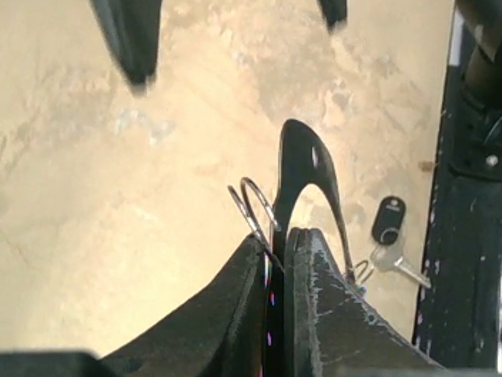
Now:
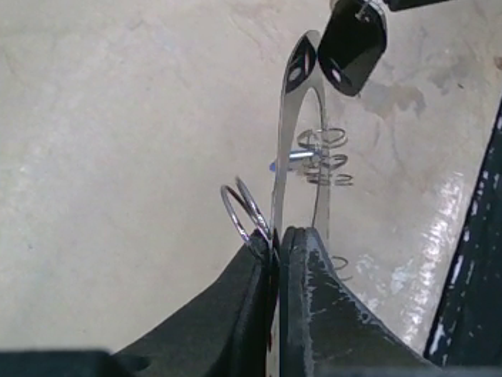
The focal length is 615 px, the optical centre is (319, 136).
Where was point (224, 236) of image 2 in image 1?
hidden
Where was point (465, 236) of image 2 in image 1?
[419, 319]
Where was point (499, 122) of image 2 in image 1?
[432, 216]
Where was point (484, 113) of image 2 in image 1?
[417, 212]
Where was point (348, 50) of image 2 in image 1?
moved
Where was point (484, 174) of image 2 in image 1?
[426, 263]
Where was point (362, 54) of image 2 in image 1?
moved
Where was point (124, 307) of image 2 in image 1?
out of view
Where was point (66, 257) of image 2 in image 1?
out of view
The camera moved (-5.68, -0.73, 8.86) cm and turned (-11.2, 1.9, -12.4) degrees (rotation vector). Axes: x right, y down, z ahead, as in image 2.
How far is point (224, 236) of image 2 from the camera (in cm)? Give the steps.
Match in image 1: hidden, so can't triangulate
Estimated depth ≈ 37.2 cm
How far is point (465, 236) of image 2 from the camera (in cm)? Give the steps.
Match in image 1: (419, 319)
Lens distortion: small
Corrected for the turn = (419, 319) rotated by (11.2, -1.9, 12.4) degrees = (368, 208)
Shift in x = 368 − 465 = -97 px
Pixels from centre = 368 − 319 = 49 px
Depth = (focal length × move right − pixels from centre × move ahead) / shift = (615 × (-5.68) − 49 × 8.86) / (-97) = (-3493.2 − 434.14) / (-97) = -3927.34 / (-97) = 40.5 cm
